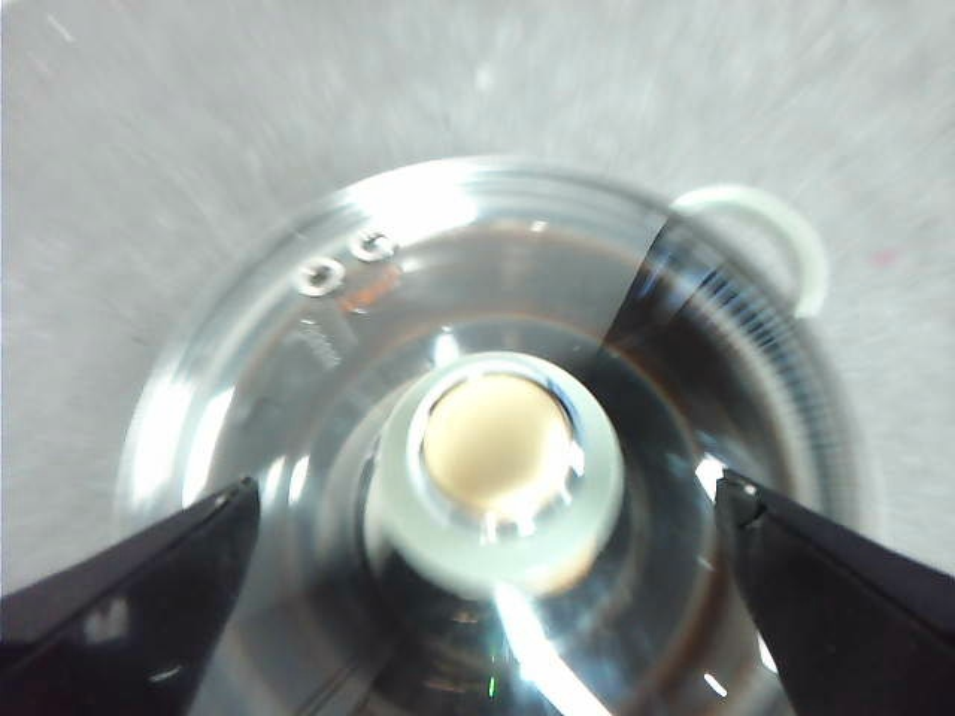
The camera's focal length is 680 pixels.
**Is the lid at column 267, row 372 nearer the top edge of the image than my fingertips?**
yes

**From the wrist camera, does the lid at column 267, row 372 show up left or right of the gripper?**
left

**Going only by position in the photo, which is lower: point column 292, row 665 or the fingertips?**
point column 292, row 665

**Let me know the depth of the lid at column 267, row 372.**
0.256 m

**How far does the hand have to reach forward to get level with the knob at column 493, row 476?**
0.037 m

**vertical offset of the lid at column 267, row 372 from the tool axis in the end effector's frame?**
down by 0.023 m

